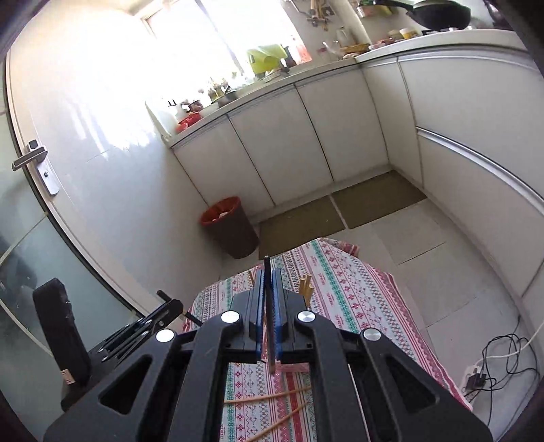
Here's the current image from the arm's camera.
Which is further into the scene, the spot at pixel column 356, row 156 or the spot at pixel column 111, row 162?
The spot at pixel column 356, row 156 is more distant.
Which is further into the scene, the spot at pixel column 96, row 286 or the spot at pixel column 321, row 121?
The spot at pixel column 321, row 121 is more distant.
Which is further into the scene, the spot at pixel column 200, row 181 or the spot at pixel column 410, row 233?
The spot at pixel column 200, row 181 is more distant.
So how far away from us is the spot at pixel column 156, row 159 in this picture?
The camera is 94 cm from the spot at pixel column 156, row 159.
In the actual world, the spot at pixel column 111, row 162 is how far from the spot at pixel column 321, row 121?
It comes to 105 cm.
